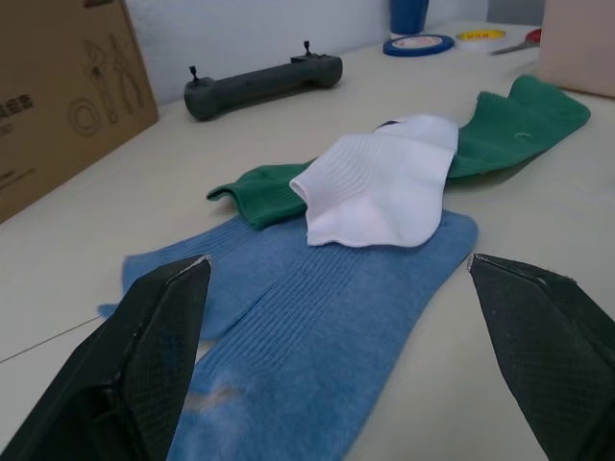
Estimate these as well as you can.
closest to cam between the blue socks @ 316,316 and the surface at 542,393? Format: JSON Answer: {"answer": "surface at 542,393"}
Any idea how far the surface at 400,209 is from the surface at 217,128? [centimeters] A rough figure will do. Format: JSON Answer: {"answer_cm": 30}
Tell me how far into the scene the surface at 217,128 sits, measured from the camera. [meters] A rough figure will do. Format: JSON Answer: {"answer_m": 0.45}
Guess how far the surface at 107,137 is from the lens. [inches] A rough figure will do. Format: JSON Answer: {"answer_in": 16}
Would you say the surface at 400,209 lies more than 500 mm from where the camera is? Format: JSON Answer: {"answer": false}
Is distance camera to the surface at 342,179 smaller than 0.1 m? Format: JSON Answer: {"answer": false}
